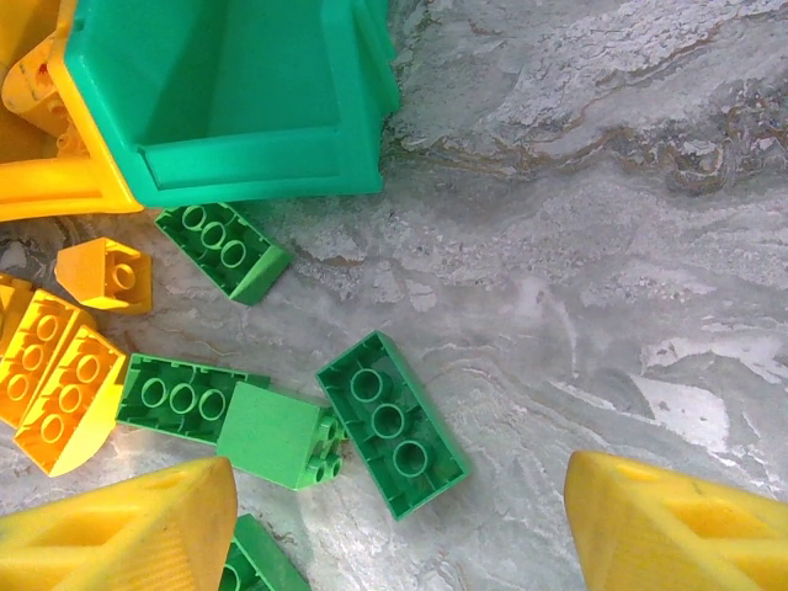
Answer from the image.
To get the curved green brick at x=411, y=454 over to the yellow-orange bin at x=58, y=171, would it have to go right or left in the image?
Left.
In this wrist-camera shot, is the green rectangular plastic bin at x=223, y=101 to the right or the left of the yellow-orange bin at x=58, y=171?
Right.
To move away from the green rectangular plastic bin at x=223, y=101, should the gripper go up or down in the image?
Down.
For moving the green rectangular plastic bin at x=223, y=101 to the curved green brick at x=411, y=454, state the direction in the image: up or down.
Down.
